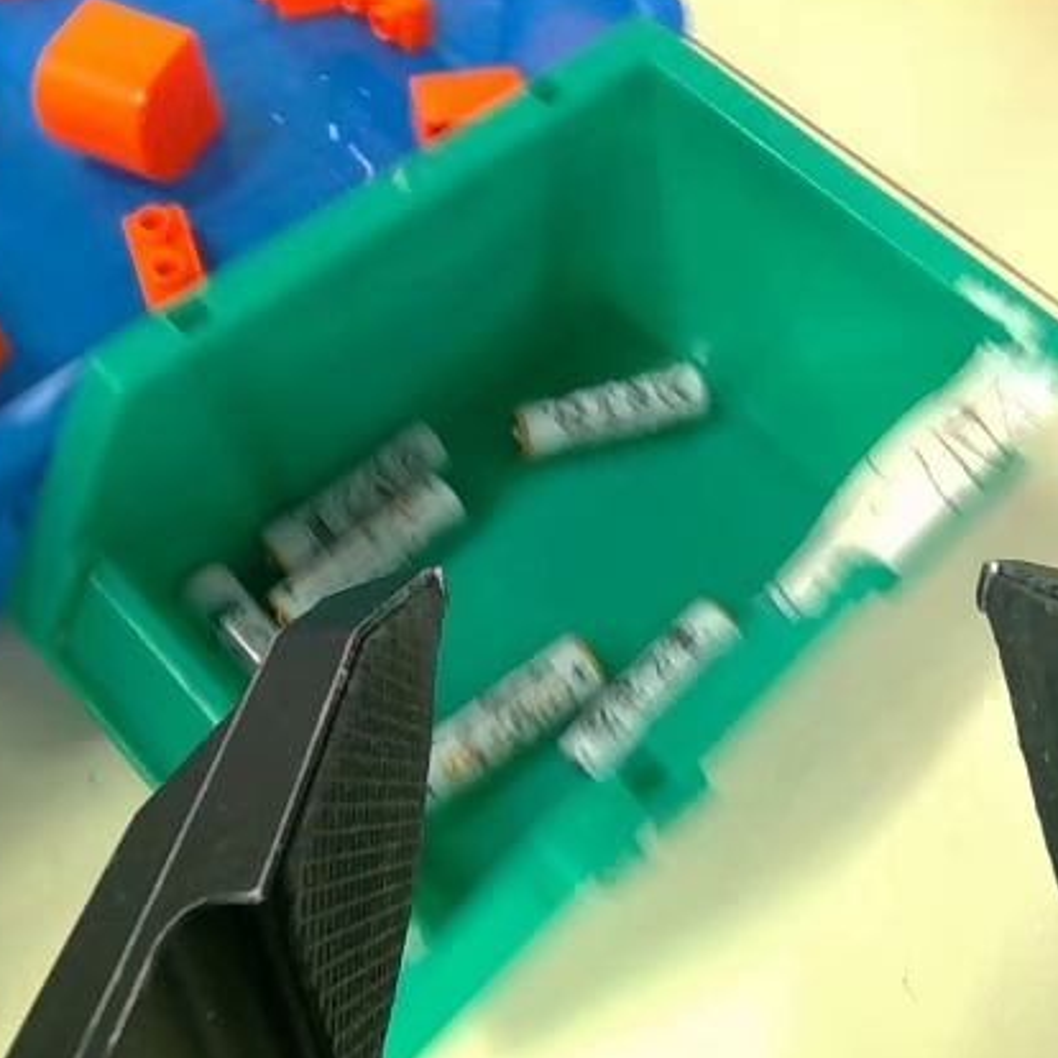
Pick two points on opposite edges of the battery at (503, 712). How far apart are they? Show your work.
Actual span ≈ 1.4 cm
Endpoints: (488, 691), (527, 745)
Span in the image = √((527 − 488)² + (745 − 691)²) = 67 px
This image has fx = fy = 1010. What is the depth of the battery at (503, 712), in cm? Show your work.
Depth = focal length × actual span ÷ span in the image = 1010 × 1.4 ÷ 67 = 21.1 cm
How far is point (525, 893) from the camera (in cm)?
14.5
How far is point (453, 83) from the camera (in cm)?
27.8
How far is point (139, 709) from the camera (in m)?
0.186
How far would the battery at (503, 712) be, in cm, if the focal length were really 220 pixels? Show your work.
Depth = focal length × actual span ÷ span in the image = 220 × 1.4 ÷ 67 = 4.6 cm
